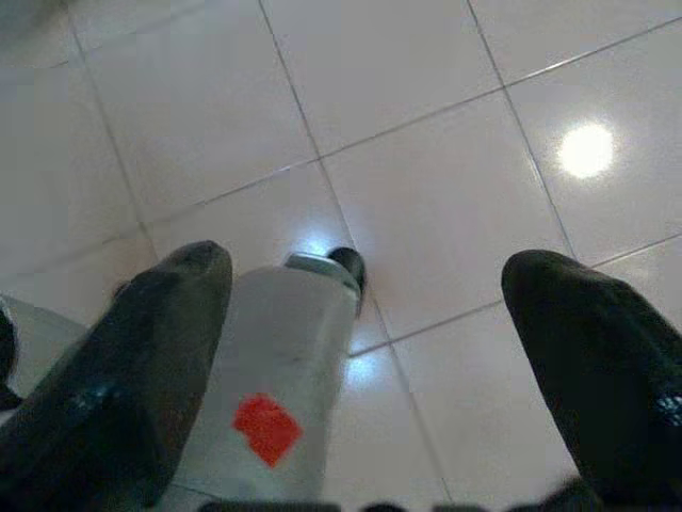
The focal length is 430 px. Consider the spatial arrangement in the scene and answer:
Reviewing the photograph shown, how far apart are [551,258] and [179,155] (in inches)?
26.41

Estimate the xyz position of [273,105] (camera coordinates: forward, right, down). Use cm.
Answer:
(66.8, -10.2, -22.8)

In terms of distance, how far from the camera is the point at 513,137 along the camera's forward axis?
0.644 metres

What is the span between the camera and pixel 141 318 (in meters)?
0.066

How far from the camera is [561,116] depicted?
2.102 ft

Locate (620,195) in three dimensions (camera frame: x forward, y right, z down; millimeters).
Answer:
(632, 423, -82)

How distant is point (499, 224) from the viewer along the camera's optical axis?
0.640 metres

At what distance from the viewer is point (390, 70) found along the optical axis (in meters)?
0.657

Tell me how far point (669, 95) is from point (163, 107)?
77.7cm

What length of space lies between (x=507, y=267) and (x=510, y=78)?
0.643 metres

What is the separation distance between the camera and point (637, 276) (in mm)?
628

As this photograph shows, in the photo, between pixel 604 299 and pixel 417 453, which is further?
pixel 417 453

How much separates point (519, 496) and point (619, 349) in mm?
701

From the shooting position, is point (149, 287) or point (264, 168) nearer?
point (149, 287)

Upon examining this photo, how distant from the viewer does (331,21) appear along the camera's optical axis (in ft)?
2.184

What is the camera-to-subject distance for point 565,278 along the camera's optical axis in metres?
0.080

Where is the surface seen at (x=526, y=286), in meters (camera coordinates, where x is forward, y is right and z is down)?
(0.092, 0.041, 0.008)

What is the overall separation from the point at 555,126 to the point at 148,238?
25.69 inches

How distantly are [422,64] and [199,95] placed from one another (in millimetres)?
352

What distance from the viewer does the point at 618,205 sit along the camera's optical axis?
0.632 metres

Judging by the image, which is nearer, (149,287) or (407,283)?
(149,287)
